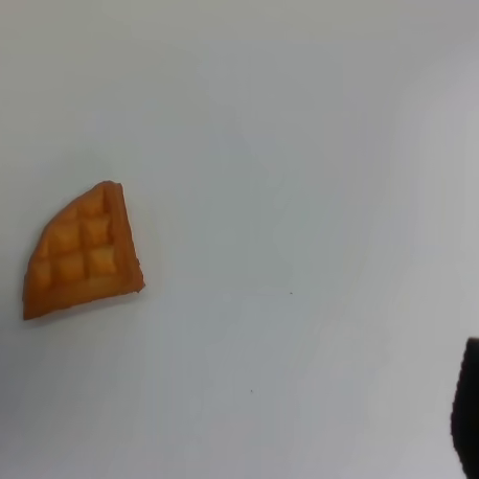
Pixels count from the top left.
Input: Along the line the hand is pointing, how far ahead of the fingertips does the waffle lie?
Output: 0.308 m.
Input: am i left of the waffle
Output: No.
